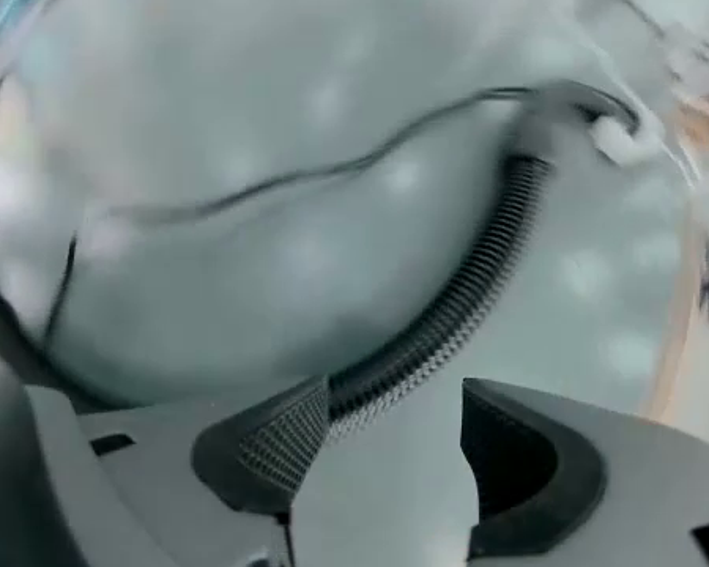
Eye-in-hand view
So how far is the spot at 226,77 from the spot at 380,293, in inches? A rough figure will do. 10 in.
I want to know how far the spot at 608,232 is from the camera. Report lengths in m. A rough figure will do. 0.19 m.
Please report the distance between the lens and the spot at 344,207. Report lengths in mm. 177 mm.
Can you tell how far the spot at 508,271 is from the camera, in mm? 166 mm.
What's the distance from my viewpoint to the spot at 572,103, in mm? 198 mm.
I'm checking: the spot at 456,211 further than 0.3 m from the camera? No.
